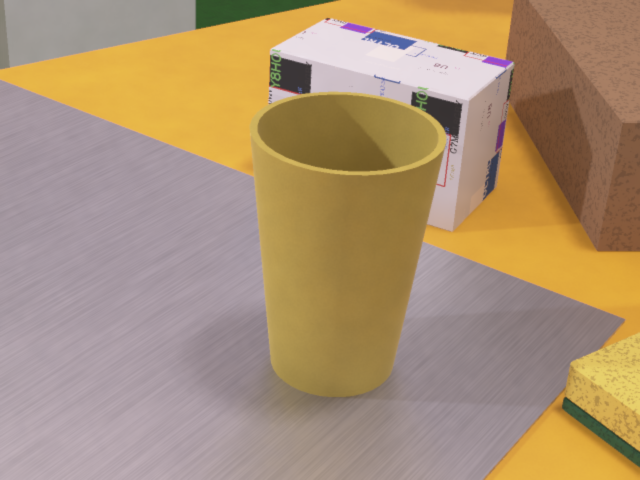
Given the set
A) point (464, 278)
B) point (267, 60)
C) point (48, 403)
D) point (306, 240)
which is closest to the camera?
point (306, 240)

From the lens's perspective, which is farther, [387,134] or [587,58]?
[587,58]

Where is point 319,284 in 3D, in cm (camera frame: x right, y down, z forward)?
(0.0, 1.7, 44.3)

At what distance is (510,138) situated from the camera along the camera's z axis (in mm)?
713

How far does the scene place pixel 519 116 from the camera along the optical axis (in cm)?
73.7

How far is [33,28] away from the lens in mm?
2118

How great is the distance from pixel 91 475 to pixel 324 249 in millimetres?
121

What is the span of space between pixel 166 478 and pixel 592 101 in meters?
0.310

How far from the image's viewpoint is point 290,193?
425 millimetres

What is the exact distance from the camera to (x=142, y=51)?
807 mm

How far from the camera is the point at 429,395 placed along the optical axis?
1.578ft

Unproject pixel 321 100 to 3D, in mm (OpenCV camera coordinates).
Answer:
(1, -58, 474)

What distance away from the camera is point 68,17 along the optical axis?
215.3cm

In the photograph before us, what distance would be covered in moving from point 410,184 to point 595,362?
0.115 metres

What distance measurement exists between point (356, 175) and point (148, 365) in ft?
0.455

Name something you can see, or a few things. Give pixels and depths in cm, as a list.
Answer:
- cup (341, 231): 42.7 cm

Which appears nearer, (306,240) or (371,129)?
(306,240)

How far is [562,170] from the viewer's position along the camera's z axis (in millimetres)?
651
